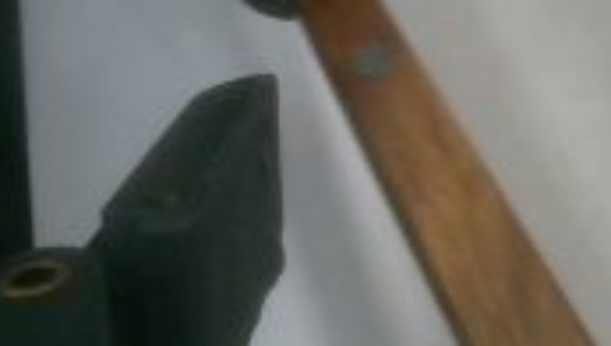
### I want to know how far the handle at (443, 199) is from the camera. (in inches)
3.7 inches

### Estimate how far from the lens the surface at (203, 125) is. (in inches)
3.5 inches

### How far apart are the handle at (443, 199) and the surface at (323, 40) in real space, point to point? (in inches)
1.6 inches

